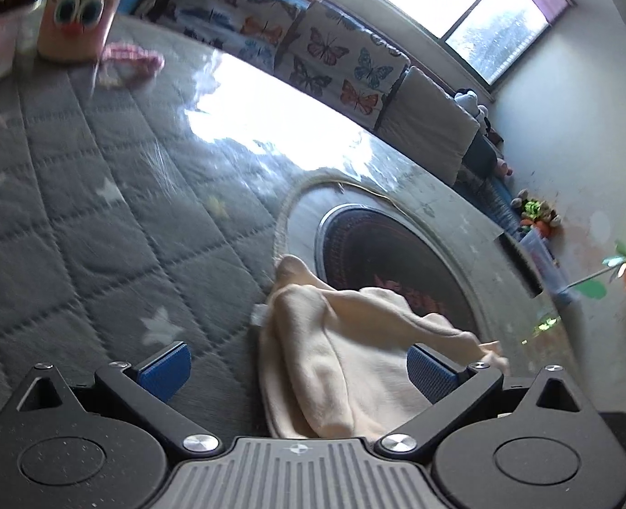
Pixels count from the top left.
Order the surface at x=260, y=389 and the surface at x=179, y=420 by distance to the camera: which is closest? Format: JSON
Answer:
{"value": "surface at x=179, y=420"}
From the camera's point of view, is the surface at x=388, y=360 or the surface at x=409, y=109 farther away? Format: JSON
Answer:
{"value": "surface at x=409, y=109"}
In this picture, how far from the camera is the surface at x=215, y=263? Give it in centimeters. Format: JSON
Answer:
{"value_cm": 21.1}
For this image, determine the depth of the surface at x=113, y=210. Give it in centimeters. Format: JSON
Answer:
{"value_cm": 18.7}
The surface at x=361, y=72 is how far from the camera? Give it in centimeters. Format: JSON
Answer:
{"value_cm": 155.9}
